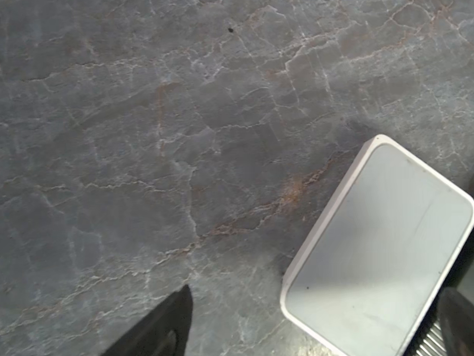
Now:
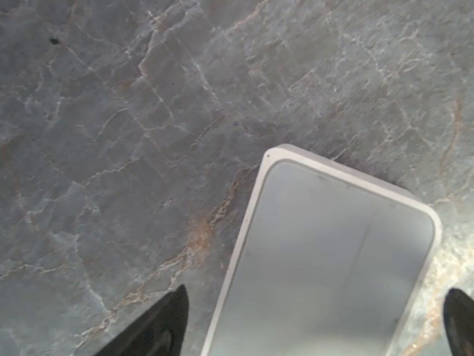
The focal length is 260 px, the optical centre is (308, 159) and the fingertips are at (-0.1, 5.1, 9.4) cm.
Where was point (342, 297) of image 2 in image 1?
[405, 248]
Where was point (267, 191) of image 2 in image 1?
[371, 162]
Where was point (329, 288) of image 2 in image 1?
[397, 243]
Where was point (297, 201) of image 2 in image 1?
[389, 173]
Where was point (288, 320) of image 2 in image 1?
[361, 262]
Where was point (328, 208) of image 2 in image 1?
[408, 183]
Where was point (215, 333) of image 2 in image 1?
[303, 264]
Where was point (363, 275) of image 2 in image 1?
[422, 235]
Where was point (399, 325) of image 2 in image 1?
[441, 276]
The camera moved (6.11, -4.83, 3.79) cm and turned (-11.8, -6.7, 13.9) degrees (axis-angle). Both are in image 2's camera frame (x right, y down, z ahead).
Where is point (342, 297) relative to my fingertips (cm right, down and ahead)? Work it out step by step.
In image 1: (405, 248)
Lens distortion: small
Corrected for the turn = (405, 248) rotated by (11.8, 6.7, -13.9) degrees = (449, 166)
Parallax in y = 166 - 297 = -131 px
Pixels from centre = 166 - 159 = 7 px
Depth = (focal length * move down - pixels from centre * move ahead) / parallax = (260 * (-4.83) - 7 * 3.79) / (-131) = (-1255.8 - 26.53) / (-131) = -1282.33 / (-131) = 9.8 cm
Right of the camera ≈ 1.3 cm
Down from the camera ≈ 4.9 cm
From the fingertips = (right, down, depth) - fingertips = (1.3, 4.9, 9.8) - (-0.1, 5.1, 9.4) = (1.4, -0.2, 0.4) cm
Would closing now pinch that exact spot? yes
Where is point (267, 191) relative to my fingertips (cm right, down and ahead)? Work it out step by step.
In image 1: (371, 162)
Lens distortion: small
Corrected for the turn = (371, 162) rotated by (11.8, 6.7, -13.9) degrees = (398, 87)
Parallax in x = 398 - 267 = 131 px
Pixels from centre = 398 - 308 = 90 px
Depth = (focal length * move right - pixels from centre * move ahead) / parallax = (260 * 6.11 - 90 * 3.79) / 131 = (1588.6 - 341.1) / 131 = 1247.5 / 131 = 9.5 cm
Right of the camera = (x - centre x) * depth / focal length = (267 - 308) * 9.5 / 260 = -1.5 cm
Down from the camera = (y - centre y) * depth / focal length = (191 - 159) * 9.5 / 260 = 1.2 cm
From the fingertips = (right, down, depth) - fingertips = (-1.5, 1.2, 9.5) - (-0.1, 5.1, 9.4) = (-1.4, -3.9, 0.1) cm
Would closing now pinch that exact spot? no
